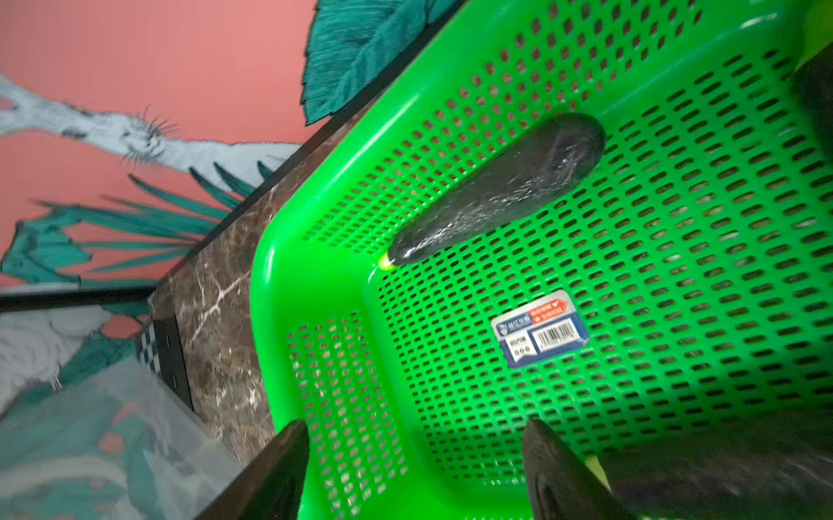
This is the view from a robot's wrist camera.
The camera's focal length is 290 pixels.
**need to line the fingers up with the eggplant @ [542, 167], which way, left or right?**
right

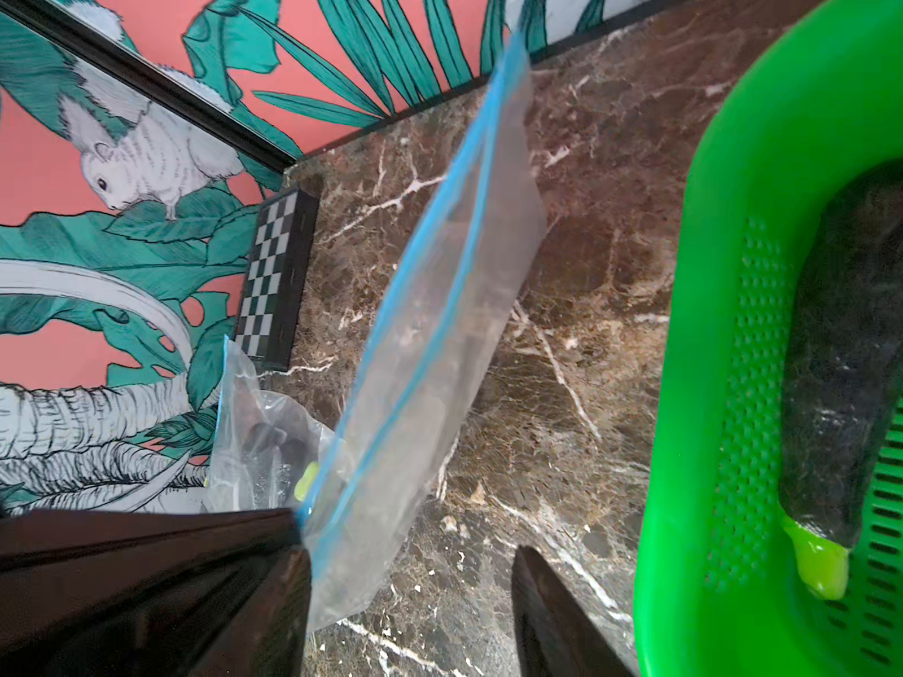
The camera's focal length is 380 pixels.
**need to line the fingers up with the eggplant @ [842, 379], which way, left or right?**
right

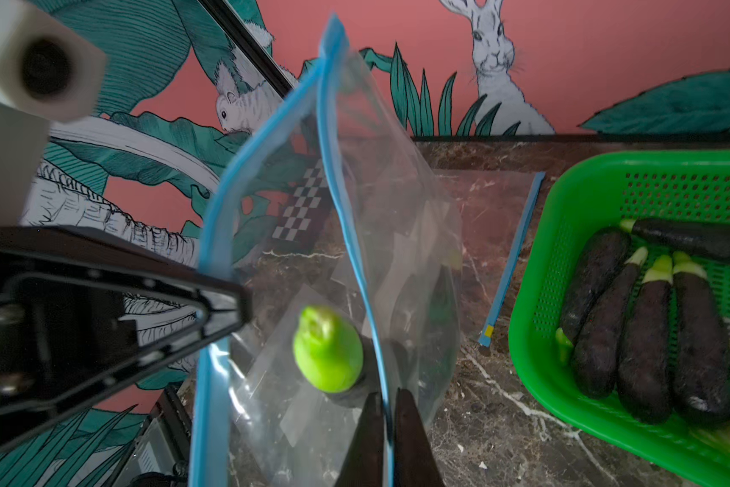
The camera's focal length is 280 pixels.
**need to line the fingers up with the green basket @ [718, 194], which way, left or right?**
right

